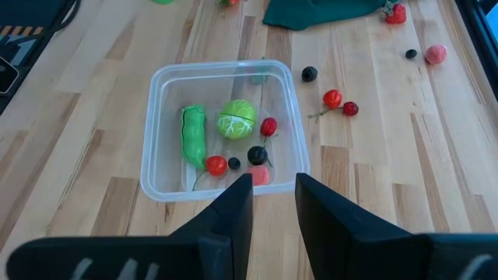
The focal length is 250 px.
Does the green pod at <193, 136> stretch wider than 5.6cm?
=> No
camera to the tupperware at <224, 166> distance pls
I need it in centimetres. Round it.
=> Approx. 31cm
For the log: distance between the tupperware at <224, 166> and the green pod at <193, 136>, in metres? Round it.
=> Approx. 0.05m
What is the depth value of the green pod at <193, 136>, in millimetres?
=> Approx. 315mm
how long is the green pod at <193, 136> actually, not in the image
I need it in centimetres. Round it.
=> Approx. 8cm
